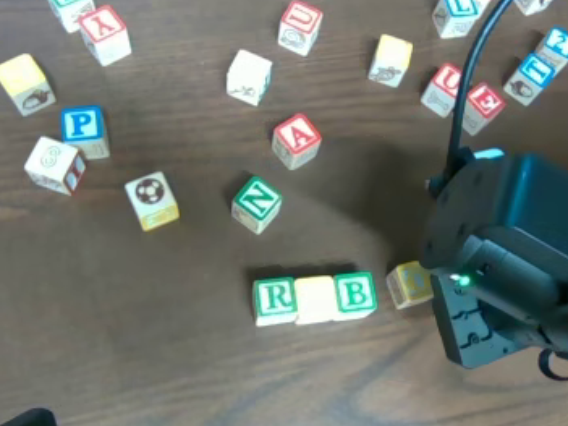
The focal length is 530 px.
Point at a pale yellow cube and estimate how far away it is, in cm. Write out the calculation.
Pixel: (316, 287)
Edges: (315, 278), (317, 321)
Span in pixels = sqrt((317 - 315)^2 + (321 - 278)^2) = 43 px
Physical span ≈ 3.4 cm
Distance from the camera = focal length * physical span / span in pixels = 530 * 3.4 / 43 = 41.9 cm
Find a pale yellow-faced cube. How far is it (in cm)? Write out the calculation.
Pixel: (18, 73)
Edges: (7, 93), (43, 75)
Span in pixels = sqrt((43 - 7)^2 + (93 - 75)^2) = 40 px
Physical span ≈ 3.1 cm
Distance from the camera = focal length * physical span / span in pixels = 530 * 3.1 / 40 = 41.1 cm
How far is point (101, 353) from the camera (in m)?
0.389
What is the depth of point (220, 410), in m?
0.390
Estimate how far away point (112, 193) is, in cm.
42.7
